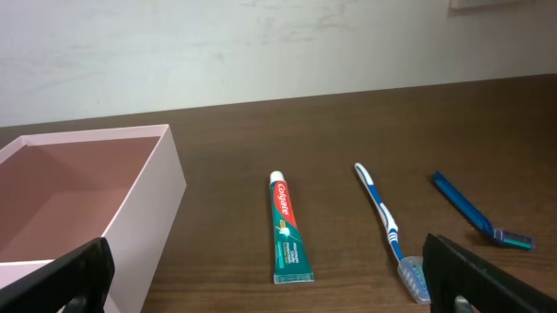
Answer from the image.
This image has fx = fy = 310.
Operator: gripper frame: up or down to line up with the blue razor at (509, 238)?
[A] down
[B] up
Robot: [A] down
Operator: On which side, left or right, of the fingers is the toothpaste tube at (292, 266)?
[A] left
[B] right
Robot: [B] right
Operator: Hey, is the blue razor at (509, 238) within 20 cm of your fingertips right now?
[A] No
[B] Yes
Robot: [A] No
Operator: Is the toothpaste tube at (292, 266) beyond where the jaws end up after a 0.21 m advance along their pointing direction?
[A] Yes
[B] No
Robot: [B] No
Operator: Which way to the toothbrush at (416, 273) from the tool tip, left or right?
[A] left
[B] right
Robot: [B] right
